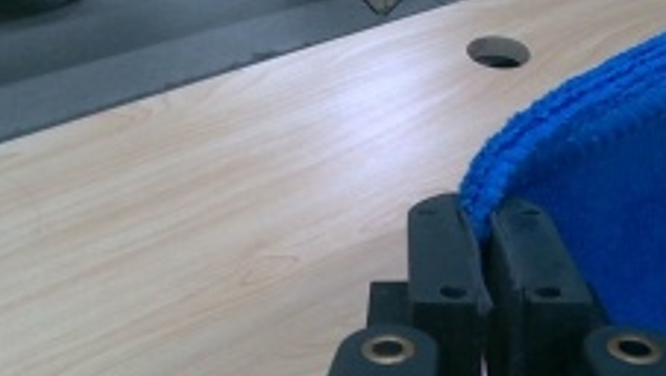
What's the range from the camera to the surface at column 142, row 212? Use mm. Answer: 371
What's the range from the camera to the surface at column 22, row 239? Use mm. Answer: 359
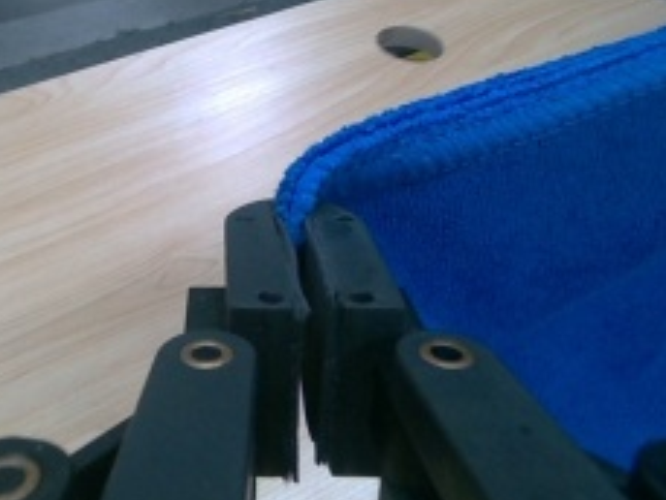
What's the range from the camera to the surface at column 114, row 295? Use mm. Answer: 286
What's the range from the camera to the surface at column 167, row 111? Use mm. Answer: 380
